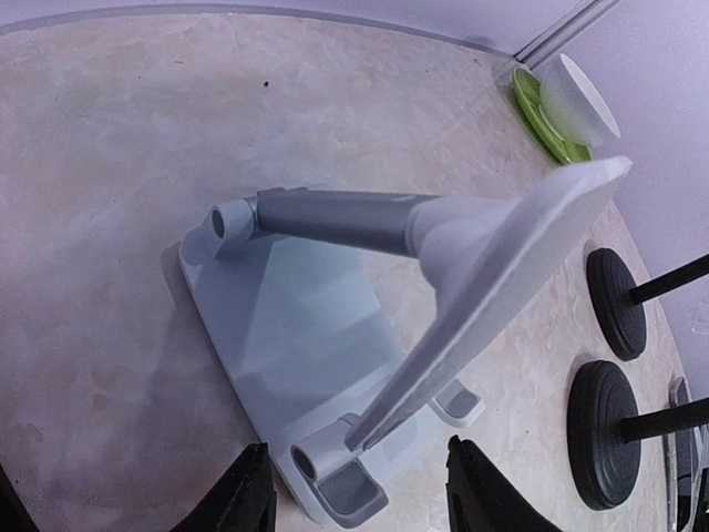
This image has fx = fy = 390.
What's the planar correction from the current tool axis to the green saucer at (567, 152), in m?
0.232 m right, 0.036 m up.

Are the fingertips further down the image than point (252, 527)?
No.

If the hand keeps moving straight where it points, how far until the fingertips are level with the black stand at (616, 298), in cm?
18.7 cm.

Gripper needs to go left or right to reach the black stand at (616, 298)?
Right.

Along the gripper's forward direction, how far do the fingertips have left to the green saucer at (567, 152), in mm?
325 mm.

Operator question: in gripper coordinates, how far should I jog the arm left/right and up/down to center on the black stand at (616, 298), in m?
0.231 m right, 0.067 m down.

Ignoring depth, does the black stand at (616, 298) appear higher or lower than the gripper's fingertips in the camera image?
Higher.

